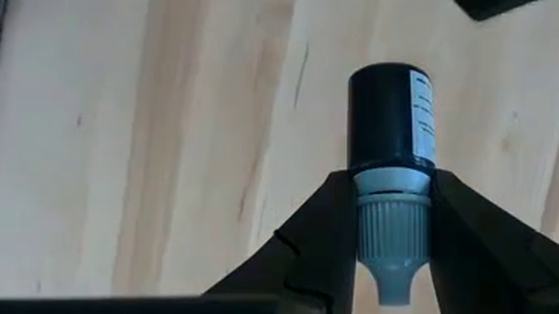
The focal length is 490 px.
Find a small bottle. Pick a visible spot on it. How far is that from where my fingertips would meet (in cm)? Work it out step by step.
Where the fingertips would meet: pixel (401, 200), depth ≈ 10.9 cm
Small bottle: pixel (391, 117), depth ≈ 9.9 cm
Forward = object depth - fingertip depth = 9.9 - 10.9 = -1.0 cm
Right of the fingertips ≈ -0.3 cm
Down from the fingertips ≈ -1.8 cm
Total distance = √(forward² + right² + down²) = √((-1.0)² + (-0.3)² + (-1.8)²) = 2.1 cm
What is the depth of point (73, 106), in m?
0.25
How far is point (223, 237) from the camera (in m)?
0.28
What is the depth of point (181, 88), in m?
0.26
